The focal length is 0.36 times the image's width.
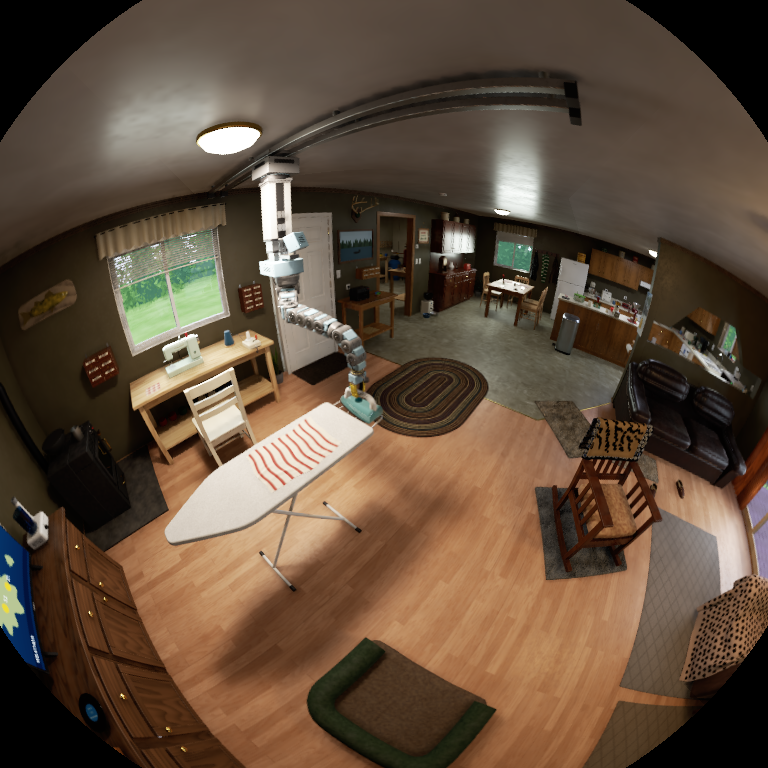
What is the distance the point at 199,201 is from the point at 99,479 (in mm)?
2698

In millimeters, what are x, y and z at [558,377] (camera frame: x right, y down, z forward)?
(2645, -99, 3568)

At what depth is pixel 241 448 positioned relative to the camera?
2358 mm

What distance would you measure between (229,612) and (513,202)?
5.360m

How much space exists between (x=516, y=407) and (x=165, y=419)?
3959 mm

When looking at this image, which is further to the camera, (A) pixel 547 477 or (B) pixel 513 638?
(A) pixel 547 477

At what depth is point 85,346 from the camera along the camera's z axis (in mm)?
1419

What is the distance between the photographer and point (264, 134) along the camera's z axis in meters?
0.897

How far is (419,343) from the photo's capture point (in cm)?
440.9

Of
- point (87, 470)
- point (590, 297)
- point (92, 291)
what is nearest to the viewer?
point (87, 470)

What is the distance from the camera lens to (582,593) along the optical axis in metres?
1.129

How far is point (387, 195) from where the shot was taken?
12.253ft

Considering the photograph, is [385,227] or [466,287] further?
[385,227]

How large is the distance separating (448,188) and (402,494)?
11.525 ft

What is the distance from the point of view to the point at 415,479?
2142 mm

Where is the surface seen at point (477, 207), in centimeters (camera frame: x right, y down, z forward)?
(189.9, -358.5, 453.3)

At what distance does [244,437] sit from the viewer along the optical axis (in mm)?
2489

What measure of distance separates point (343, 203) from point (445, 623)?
4.554 metres

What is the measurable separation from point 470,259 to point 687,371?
6.277 m

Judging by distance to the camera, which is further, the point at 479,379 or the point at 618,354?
the point at 618,354

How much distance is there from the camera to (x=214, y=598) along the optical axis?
1.149 metres

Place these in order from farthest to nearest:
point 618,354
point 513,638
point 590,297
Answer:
1. point 590,297
2. point 618,354
3. point 513,638

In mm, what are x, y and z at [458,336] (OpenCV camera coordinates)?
(1331, -849, 4716)
